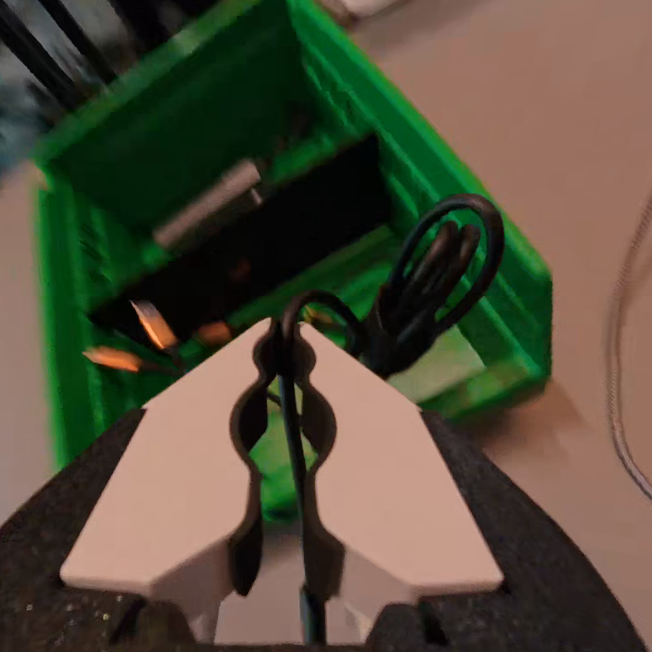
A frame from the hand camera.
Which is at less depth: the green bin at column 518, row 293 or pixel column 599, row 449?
green bin at column 518, row 293
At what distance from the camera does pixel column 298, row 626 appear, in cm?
21.9
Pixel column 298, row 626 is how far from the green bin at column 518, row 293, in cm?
19.2
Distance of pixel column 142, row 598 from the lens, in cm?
5.7
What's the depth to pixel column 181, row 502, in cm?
7.1
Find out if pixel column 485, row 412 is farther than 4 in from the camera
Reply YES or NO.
YES
